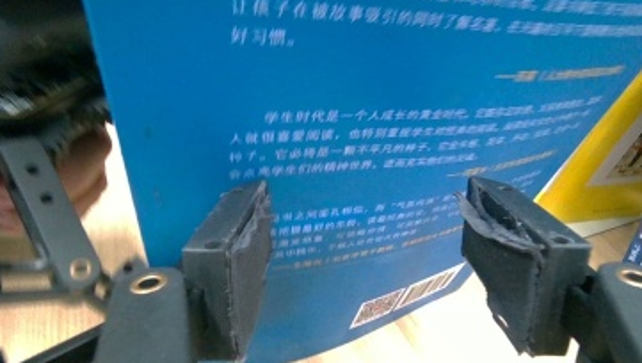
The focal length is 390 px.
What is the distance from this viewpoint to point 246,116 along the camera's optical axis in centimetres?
9.7

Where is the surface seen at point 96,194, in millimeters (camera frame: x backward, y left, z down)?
(-187, 106, 6)

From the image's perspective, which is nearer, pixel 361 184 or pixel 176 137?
pixel 176 137

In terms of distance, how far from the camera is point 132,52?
7.8 centimetres

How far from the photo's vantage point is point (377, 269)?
17.1 centimetres

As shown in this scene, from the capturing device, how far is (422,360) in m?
0.207

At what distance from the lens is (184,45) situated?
0.265 feet

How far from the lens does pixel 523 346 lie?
7.5 centimetres

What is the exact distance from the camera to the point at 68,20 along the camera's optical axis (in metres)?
0.099

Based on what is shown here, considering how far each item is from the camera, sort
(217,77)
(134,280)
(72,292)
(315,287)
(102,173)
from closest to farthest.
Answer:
(134,280) < (217,77) < (72,292) < (315,287) < (102,173)

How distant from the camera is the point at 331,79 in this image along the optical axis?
0.323 feet

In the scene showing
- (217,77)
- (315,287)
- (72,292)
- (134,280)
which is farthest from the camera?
(315,287)

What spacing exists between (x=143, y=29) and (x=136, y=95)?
0.57 inches

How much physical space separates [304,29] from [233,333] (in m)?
0.065

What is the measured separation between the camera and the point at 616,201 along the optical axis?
0.993ft

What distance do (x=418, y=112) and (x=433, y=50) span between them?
0.067 feet

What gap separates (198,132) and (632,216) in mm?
381

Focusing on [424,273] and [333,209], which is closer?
[333,209]

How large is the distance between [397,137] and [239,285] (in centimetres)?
7.1

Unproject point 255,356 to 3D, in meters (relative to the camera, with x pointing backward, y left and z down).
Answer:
(-0.179, 0.030, 0.081)

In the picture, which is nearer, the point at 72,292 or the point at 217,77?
the point at 217,77

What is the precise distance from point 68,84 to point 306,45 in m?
0.084

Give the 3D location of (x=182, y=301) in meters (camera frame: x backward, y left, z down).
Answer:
(-0.062, 0.022, 0.019)
